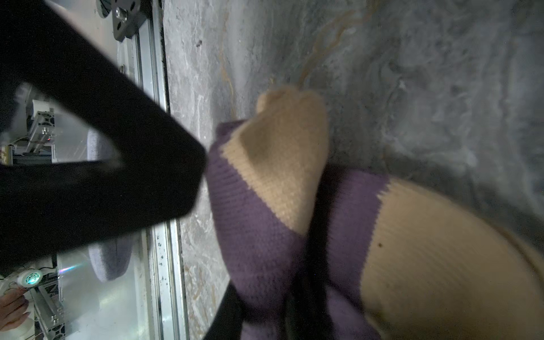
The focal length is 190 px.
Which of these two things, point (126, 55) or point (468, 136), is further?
point (126, 55)

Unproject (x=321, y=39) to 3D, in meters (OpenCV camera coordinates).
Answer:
(0.028, -0.057, 0.093)

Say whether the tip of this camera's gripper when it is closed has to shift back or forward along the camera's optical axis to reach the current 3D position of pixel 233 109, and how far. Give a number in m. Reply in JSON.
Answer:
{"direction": "forward", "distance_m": 0.033}

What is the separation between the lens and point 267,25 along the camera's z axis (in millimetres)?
111

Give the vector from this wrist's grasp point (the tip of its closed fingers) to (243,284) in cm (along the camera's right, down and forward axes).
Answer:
(-0.6, -1.2, -2.9)

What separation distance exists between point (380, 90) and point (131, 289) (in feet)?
0.96

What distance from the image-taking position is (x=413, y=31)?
7.2cm

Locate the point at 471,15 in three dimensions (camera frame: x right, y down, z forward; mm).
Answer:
(70, -47, 64)

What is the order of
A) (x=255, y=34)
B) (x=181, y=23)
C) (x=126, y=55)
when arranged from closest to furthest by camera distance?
(x=255, y=34) < (x=181, y=23) < (x=126, y=55)

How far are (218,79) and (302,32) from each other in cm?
6.4

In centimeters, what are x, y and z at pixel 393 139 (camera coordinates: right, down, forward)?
(5.3, -1.0, 7.7)

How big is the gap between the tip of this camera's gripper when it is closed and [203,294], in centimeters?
8.3

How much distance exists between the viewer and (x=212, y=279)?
14.3cm

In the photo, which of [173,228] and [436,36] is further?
[173,228]

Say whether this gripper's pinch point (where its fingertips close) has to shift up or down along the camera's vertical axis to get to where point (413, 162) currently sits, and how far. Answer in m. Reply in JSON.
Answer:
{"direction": "up", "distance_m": 0.052}

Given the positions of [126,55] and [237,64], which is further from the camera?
[126,55]

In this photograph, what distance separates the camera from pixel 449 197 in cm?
6.7

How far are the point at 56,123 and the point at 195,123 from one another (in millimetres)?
559

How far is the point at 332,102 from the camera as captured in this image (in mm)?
90

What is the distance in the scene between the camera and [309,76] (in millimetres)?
96

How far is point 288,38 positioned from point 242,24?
38 mm

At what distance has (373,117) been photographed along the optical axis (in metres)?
0.08

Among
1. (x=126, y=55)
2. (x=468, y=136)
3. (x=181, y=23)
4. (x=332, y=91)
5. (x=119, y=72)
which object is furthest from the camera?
(x=126, y=55)

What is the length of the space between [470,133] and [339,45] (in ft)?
0.20

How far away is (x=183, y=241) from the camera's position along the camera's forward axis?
16.4cm

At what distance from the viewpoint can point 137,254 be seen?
203 millimetres

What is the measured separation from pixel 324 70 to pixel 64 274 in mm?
646
